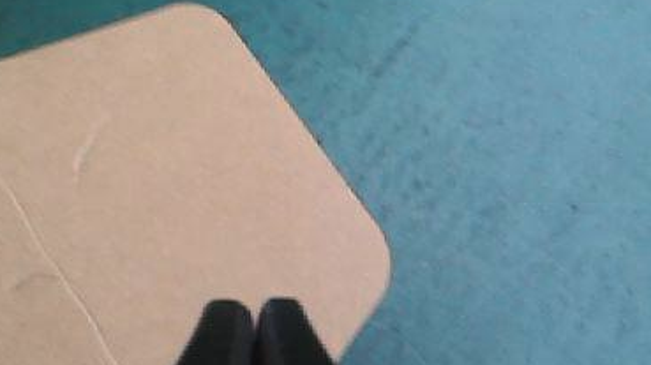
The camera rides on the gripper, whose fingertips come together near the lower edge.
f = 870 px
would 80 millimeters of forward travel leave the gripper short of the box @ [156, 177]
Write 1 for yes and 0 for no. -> 1
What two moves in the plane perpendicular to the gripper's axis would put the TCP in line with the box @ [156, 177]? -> Go 0.032 meters left and 0.051 meters down.
